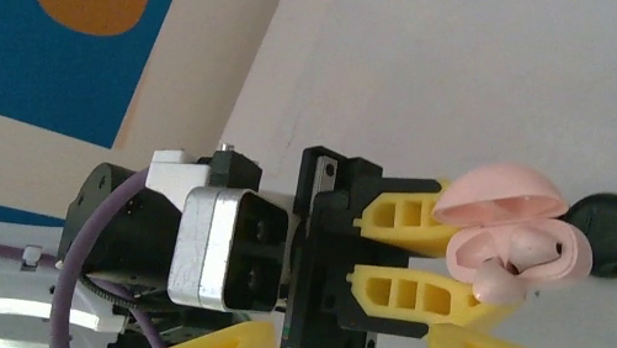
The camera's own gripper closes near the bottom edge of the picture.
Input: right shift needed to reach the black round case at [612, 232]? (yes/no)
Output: yes
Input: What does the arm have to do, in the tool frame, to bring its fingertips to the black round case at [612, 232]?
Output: 5.7 inches right, 3.0 inches down and 6.1 inches forward
